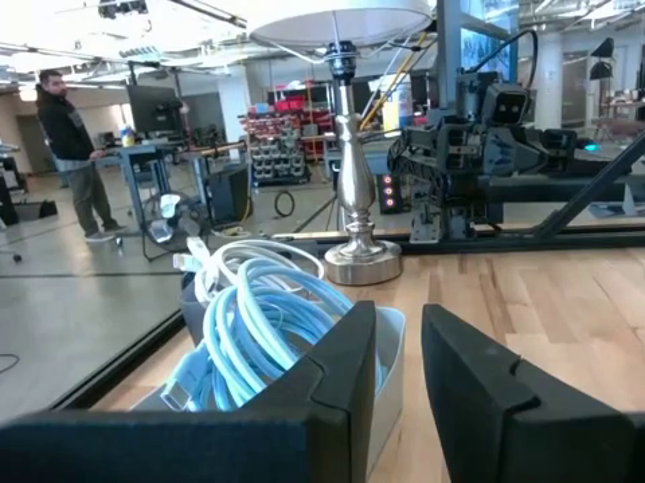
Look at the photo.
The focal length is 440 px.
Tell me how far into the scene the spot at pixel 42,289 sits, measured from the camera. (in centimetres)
278.7

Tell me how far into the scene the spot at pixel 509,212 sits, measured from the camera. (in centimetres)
59.2

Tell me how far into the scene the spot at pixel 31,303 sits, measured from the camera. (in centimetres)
262.5

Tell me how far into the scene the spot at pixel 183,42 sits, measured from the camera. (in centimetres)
393.9

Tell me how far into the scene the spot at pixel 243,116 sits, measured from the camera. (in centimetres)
394.4

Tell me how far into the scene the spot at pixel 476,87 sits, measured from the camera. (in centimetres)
51.3

